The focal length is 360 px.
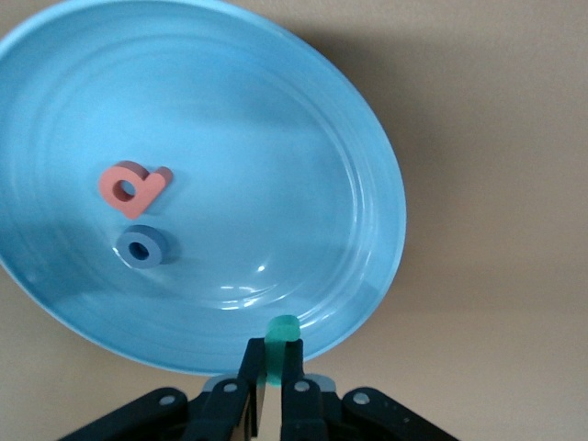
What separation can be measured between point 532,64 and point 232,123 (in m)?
0.130

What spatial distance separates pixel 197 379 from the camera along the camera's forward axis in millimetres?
254

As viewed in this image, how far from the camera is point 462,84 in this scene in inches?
6.04

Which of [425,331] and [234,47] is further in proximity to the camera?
[425,331]

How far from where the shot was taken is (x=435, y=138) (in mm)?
166

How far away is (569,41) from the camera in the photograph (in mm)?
145

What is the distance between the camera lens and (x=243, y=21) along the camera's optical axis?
11.8 centimetres

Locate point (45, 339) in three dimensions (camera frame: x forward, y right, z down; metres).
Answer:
(0.236, -0.168, 0.077)

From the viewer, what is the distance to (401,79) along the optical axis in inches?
6.01

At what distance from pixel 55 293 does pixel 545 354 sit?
0.306m

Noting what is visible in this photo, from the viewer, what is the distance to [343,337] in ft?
0.630

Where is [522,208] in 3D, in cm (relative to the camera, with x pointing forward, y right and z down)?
(18.4, 11.7, -0.9)

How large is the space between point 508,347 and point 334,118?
0.200m

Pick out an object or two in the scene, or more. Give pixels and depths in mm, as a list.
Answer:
- blue plate [367,184]: 158 mm

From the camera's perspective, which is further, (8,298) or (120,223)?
(8,298)

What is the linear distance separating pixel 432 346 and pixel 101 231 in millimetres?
213

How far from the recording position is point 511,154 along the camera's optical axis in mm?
169

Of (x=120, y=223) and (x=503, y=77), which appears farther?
(x=120, y=223)
